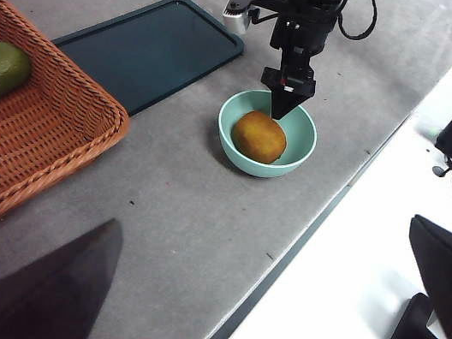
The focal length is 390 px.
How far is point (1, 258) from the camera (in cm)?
35.3
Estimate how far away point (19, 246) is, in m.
0.362
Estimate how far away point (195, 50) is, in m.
0.589
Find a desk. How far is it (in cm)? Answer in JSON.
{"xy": [183, 220], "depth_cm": 41.7}
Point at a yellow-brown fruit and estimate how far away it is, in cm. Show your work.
Pixel: (259, 136)
Edge pixels: (239, 118), (279, 158)
Size in pixels = √((279 - 239)² + (158 - 118)²) = 57 px
Real size ≈ 6.8 cm
Distance = focal length × real size / size in pixels = 390 × 6.8 / 57 = 46.5 cm
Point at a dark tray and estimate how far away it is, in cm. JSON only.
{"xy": [150, 48], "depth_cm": 56.8}
